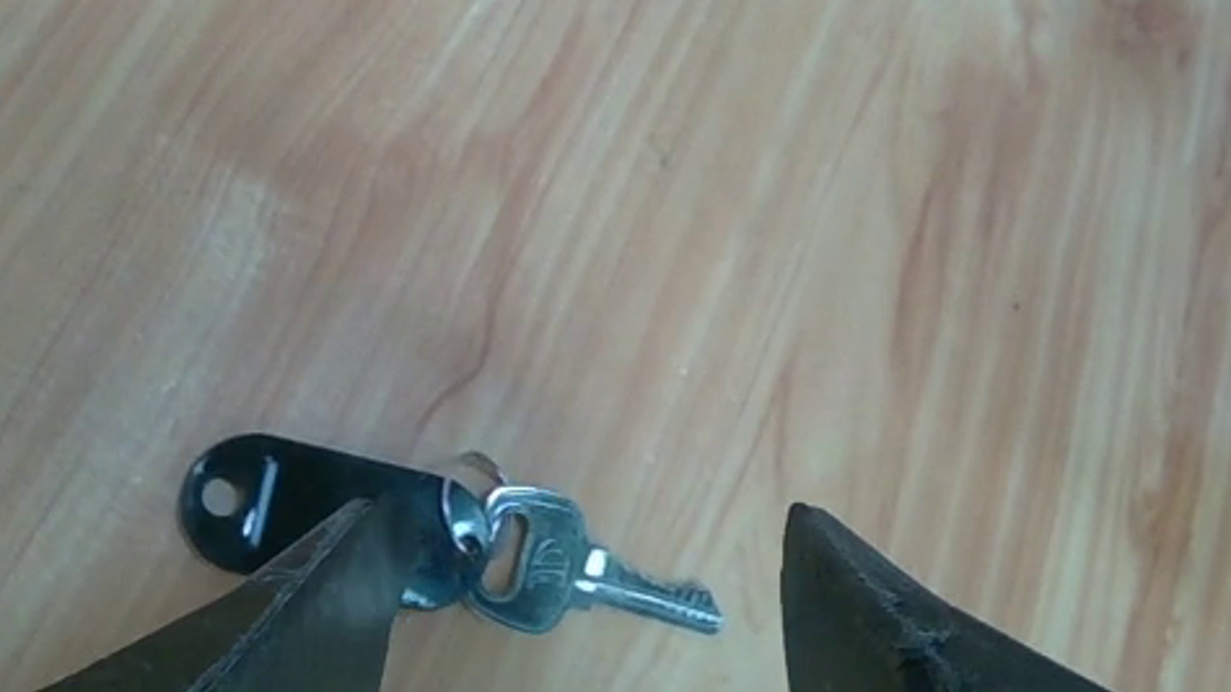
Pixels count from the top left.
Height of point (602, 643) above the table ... 0.00 m
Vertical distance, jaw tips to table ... 0.05 m
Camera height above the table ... 0.18 m
